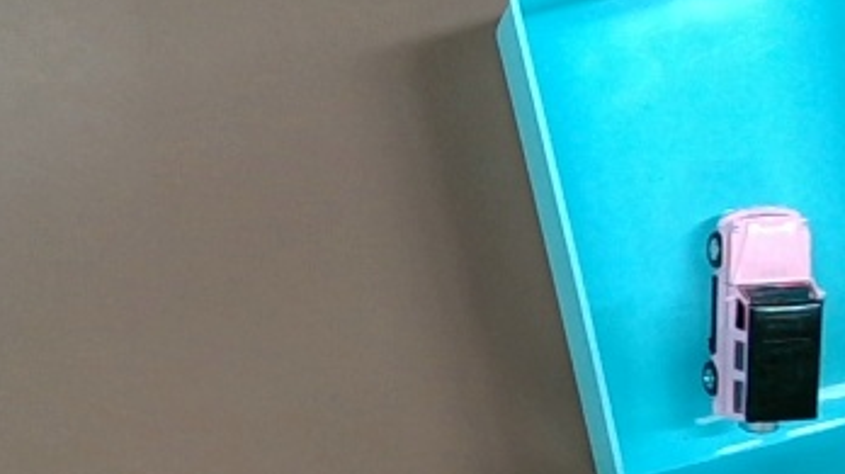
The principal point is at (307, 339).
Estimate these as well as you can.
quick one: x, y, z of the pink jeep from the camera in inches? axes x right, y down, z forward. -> (10.5, -0.9, 21.2)
